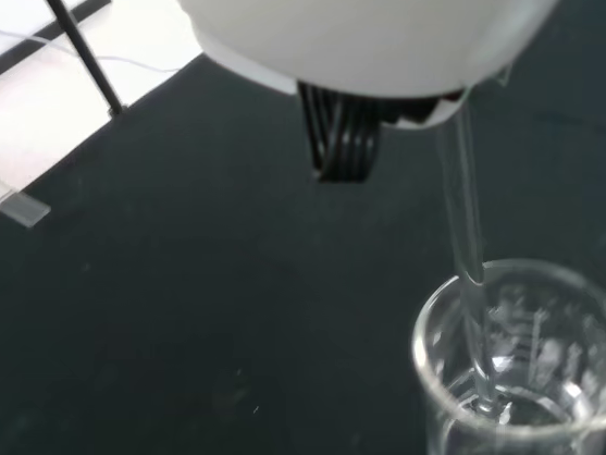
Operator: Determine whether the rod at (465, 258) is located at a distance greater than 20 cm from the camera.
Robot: yep
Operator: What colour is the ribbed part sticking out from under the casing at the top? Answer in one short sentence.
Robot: The ribbed part is black.
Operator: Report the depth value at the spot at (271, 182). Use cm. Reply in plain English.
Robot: About 44.4 cm.
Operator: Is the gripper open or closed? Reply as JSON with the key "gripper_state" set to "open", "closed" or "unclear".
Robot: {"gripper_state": "unclear"}
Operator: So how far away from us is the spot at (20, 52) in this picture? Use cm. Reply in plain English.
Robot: Roughly 216.5 cm from the viewpoint.
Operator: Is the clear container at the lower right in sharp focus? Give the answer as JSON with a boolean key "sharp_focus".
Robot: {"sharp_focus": false}
